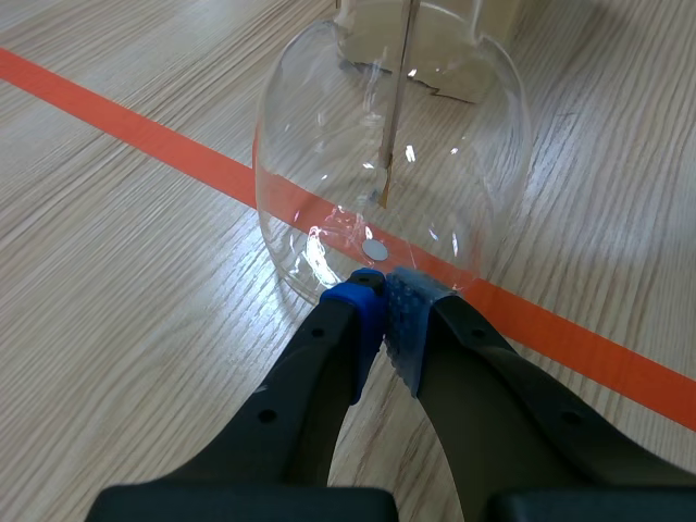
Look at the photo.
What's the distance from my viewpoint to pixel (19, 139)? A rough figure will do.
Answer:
About 9 in
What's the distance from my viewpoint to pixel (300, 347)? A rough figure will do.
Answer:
About 3 in
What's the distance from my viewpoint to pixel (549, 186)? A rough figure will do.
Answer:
About 8 in
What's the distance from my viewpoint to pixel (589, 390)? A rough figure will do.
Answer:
About 6 in
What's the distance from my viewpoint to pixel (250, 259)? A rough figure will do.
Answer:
About 7 in
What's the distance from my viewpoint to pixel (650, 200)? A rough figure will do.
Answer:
About 8 in
